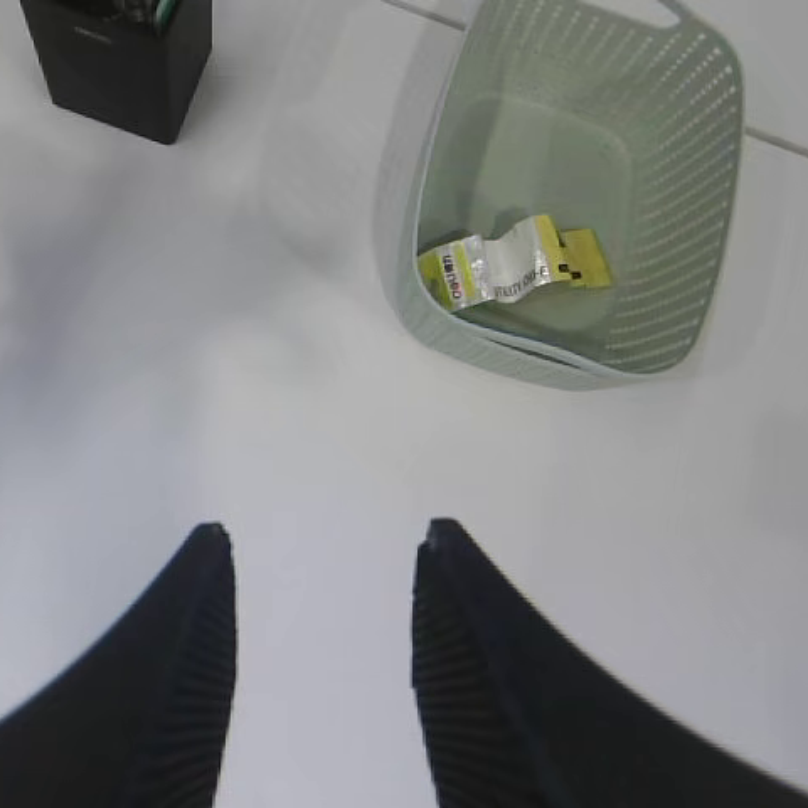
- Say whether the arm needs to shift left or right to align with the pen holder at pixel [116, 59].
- Left
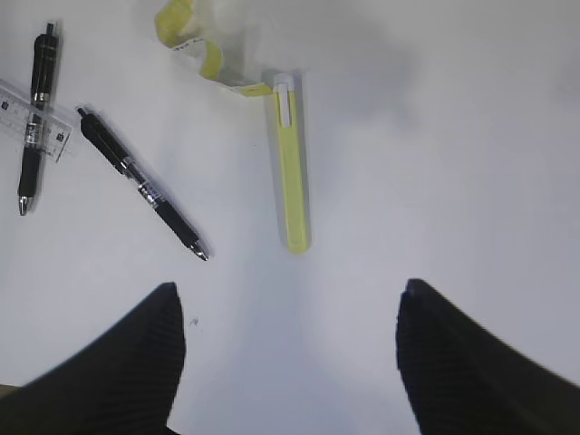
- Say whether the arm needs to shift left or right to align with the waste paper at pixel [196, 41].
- Left
